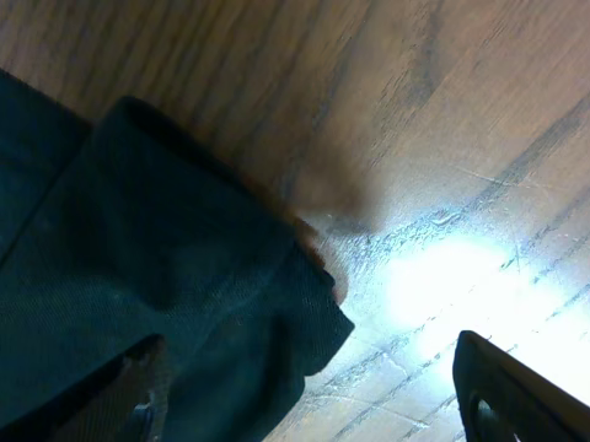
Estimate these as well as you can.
[request] Work out how far the surface at [146, 200] is from the camera's viewpoint. Measure in centimetres. Number only.
[reply] 12.4
[request] Please determine how far apart the surface at [153, 128] and the surface at [283, 84] are. Measure in centimetres. Number only.
[reply] 4.0
[request] Check whether the distance from the camera to the surface at [427, 190] exceeds 8.2 cm. (yes/no)
[reply] yes
[request] What's the range from the camera to the surface at [550, 27] (centimetres)? Number only.
[reply] 10.9
[request] How far is it from the surface at [464, 71] over to the surface at [146, 200] (centimetres)? Number only.
[reply] 10.2
[request] please estimate depth for the surface at [261, 157]
Measure in centimetres. Number only.
[reply] 12.2
[request] Tell me how far into the scene the surface at [283, 84] sits, measured from the camera. Measure in centimetres. Number only.
[reply] 11.5
